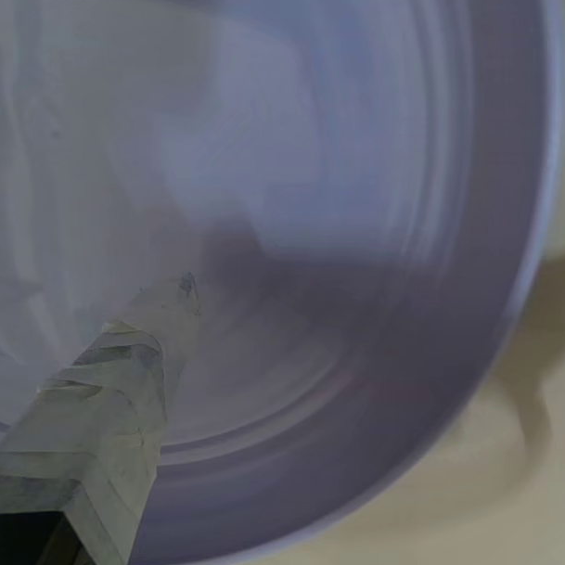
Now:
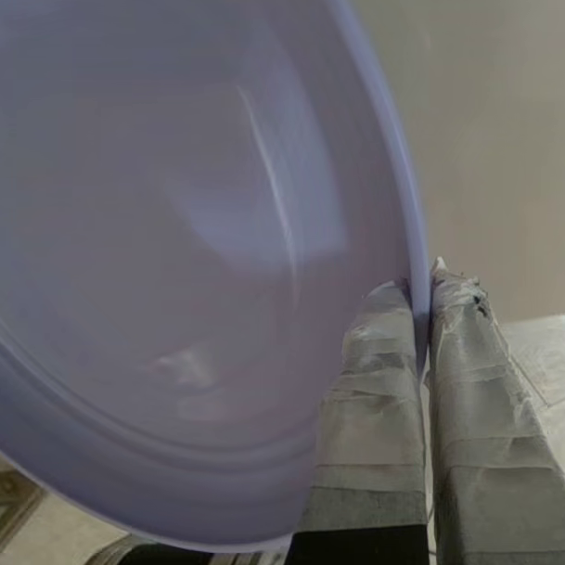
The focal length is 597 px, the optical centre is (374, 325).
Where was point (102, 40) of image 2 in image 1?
[38, 366]
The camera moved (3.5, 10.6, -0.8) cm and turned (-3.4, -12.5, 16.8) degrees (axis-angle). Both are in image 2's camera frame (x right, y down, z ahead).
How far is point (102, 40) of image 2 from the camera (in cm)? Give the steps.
Same point in image 1: (38, 366)
Lens distortion: small
Without the rotation = (38, 366) rotated by (3.4, 12.5, -16.8) degrees = (211, 397)
Disparity in y = 397 − 40 = 357 px
Pixels from centre = 397 − 325 = 72 px
Depth = (focal length × move down − pixels from centre × move ahead) ÷ disparity = (597 × 10.6 − 72 × (-0.8)) ÷ 357 = (6328.2 − (-57.6)) ÷ 357 = 6385.8 ÷ 357 = 17.9 cm
